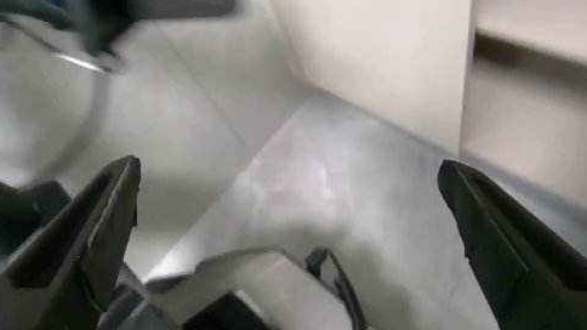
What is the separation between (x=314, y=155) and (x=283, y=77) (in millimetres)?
205

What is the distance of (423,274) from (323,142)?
1.266 feet

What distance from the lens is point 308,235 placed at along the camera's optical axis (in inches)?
35.06

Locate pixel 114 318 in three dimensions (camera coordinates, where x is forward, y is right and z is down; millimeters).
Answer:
(559, -263, 226)

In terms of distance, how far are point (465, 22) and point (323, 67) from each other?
35.2cm

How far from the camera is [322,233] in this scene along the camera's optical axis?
2.897 ft

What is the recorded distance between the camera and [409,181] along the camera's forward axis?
88.9 centimetres

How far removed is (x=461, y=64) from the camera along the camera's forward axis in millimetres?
569

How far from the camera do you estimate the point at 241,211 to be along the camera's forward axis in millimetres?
969

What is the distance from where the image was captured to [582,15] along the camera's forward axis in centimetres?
47.4

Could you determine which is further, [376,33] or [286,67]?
[286,67]

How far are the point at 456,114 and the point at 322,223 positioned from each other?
0.37 meters

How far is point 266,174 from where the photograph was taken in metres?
1.00

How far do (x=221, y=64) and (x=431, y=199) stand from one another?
0.52m

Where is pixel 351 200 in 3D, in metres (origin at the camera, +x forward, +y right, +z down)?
(0.904, 0.127, 0.081)

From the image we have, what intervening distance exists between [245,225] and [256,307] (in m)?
0.24

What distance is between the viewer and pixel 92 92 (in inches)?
28.16

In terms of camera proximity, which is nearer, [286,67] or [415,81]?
[415,81]

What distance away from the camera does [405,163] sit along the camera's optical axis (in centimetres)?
90.4

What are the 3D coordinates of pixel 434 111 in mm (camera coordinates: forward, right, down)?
(690, 234, -90)

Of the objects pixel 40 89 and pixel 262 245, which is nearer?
pixel 40 89
